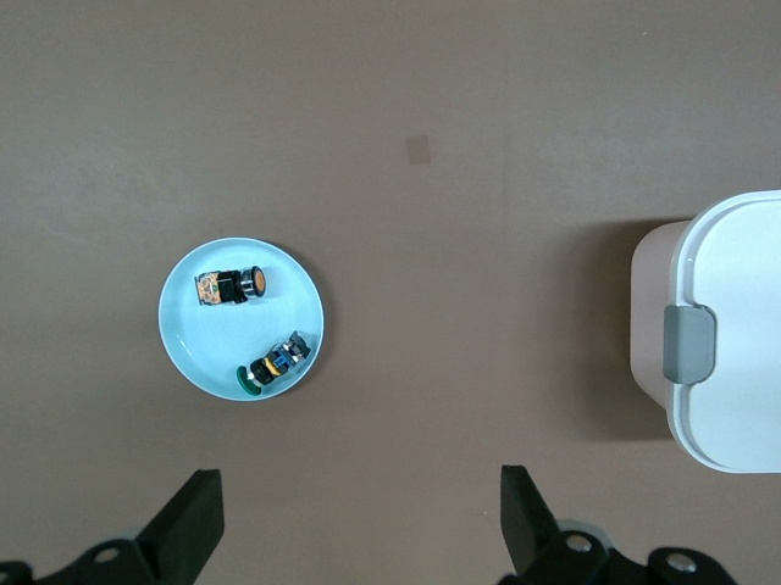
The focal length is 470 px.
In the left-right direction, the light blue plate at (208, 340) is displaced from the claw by 20.6 centimeters to the left.
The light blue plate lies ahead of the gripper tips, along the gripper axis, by 38.0 centimeters.
